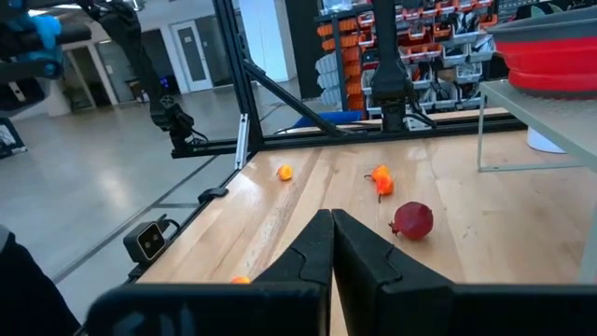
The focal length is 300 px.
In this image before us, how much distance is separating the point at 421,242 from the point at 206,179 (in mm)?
2876

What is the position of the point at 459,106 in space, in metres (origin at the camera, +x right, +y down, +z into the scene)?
(1.210, -0.471, 2.243)

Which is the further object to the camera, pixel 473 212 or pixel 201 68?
pixel 201 68

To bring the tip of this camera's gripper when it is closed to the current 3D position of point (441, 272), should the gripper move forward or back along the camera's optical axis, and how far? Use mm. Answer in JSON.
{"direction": "forward", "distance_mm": 232}

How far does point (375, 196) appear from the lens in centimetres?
51.6

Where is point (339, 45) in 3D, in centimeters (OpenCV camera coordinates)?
(36.4, -112.4, 270.6)

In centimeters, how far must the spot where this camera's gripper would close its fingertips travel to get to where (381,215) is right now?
37.8

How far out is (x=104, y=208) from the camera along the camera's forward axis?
282.5cm

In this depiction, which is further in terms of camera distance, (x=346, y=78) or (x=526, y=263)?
(x=346, y=78)

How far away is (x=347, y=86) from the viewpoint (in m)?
2.888

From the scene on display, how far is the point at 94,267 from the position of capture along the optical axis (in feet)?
6.624

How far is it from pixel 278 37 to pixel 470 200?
5.217 metres

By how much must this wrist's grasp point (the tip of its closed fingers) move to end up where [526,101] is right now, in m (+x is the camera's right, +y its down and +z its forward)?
(0.259, -0.099, 0.241)

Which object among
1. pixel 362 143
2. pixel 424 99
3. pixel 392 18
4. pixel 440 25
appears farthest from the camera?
pixel 424 99

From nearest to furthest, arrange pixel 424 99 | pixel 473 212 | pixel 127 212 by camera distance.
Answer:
pixel 473 212
pixel 424 99
pixel 127 212

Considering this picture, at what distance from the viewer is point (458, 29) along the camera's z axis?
81.05 inches

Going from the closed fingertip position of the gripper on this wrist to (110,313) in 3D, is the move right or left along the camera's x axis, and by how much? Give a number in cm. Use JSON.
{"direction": "left", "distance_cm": 3.3}

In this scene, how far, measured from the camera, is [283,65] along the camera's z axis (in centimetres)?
529.4

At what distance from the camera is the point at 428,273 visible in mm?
61

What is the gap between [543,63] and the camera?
322 mm

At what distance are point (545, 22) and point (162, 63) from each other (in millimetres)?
5939

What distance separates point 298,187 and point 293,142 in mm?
234

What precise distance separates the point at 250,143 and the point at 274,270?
777 millimetres

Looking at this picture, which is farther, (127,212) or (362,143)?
(127,212)

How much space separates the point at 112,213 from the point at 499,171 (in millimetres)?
3042

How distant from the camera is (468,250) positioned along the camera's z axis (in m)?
0.364

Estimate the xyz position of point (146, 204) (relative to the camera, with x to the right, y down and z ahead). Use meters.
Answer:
(-1.405, 0.328, 2.753)
